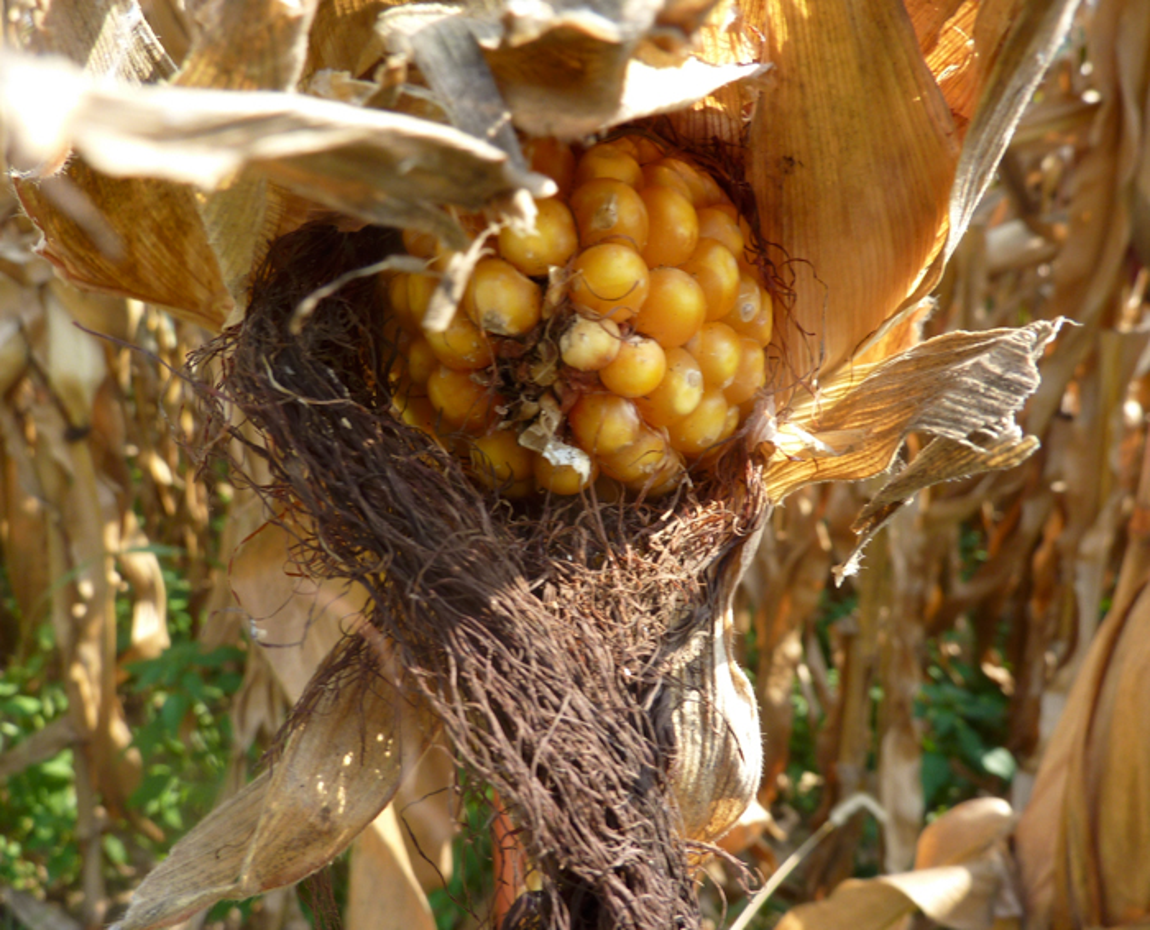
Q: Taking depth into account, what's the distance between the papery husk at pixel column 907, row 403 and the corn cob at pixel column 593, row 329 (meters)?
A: 0.042
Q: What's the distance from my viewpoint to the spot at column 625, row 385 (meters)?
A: 0.150
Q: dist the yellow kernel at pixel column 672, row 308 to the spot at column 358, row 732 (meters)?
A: 0.063
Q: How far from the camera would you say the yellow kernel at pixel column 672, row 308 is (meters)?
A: 0.151
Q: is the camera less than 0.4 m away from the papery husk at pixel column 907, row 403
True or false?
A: True.
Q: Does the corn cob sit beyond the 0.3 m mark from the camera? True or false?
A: False.
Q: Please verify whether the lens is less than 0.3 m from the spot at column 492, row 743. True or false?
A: True.
